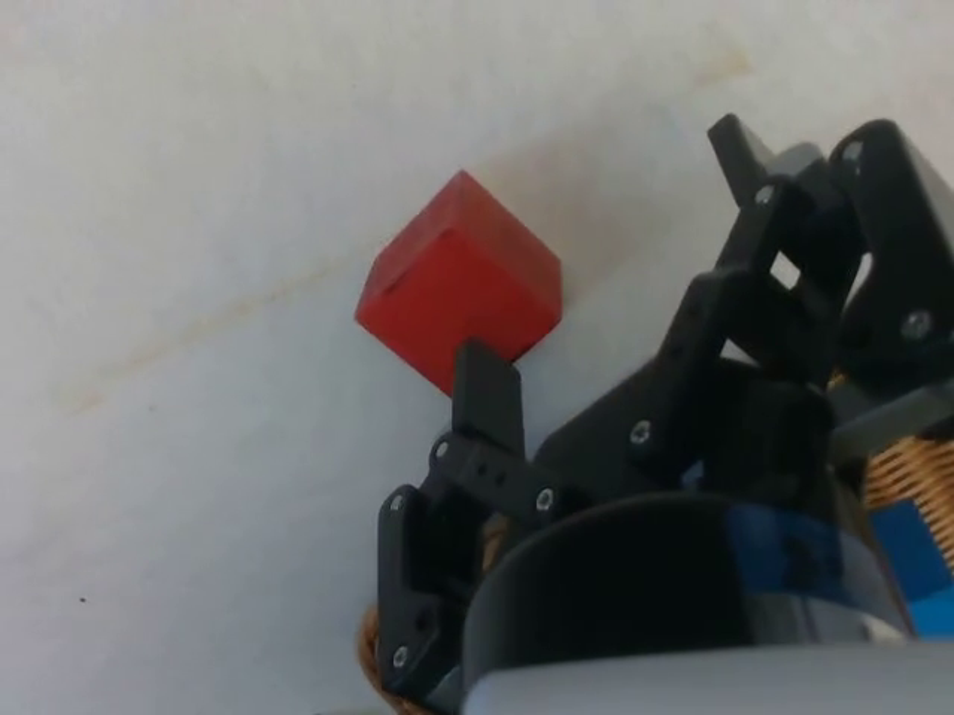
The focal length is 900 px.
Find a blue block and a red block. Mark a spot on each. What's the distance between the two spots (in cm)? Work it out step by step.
Blue block: at (913, 554), depth ~ 33.6 cm
Red block: at (461, 283), depth ~ 28.4 cm
Difference across the image ~ 19.0 cm
Depth difference = 33.6 - 28.4 = 5.2 cm
Straight-line distance = sqrt(difference across the image**2 + depth difference**2) = sqrt(19.0**2 + 5.2**2) = 19.7 cm
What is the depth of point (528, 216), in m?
0.325
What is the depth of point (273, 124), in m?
0.313
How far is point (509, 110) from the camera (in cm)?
30.6
